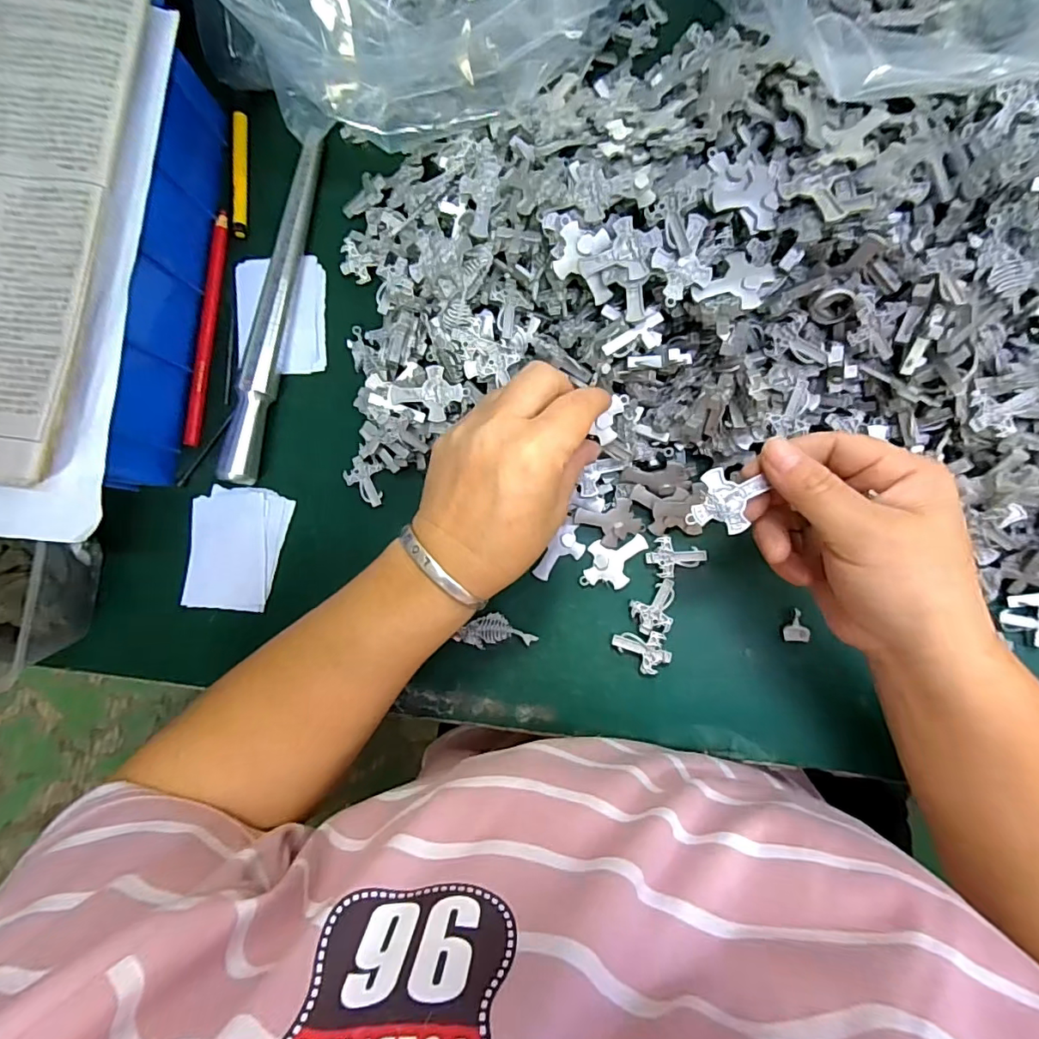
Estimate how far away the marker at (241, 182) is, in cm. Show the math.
Edges: (240, 111), (239, 238)
Real size across the view ~ 8.7 cm
Size in the image = sqrt((240 - 239)**2 + (238 - 111)**2) = 127 px
Focal length ~ 520 px
Distance from the camera = focal length * real size / size in the image = 520 * 8.7 / 127 = 35.6 cm
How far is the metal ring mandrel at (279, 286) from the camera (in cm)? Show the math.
Edges: (317, 128), (234, 484)
Real size across the view ~ 23.9 cm
Size in the image = sqrt((317 - 234)**2 + (484 - 128)**2) = 366 px
Distance from the camera = focal length * real size / size in the image = 520 * 23.9 / 366 = 34.0 cm
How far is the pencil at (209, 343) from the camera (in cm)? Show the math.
Edges: (224, 211), (190, 448)
Real size across the view ~ 16.2 cm
Size in the image = sqrt((224 - 190)**2 + (448 - 211)**2) = 239 px
Distance from the camera = focal length * real size / size in the image = 520 * 16.2 / 239 = 35.2 cm
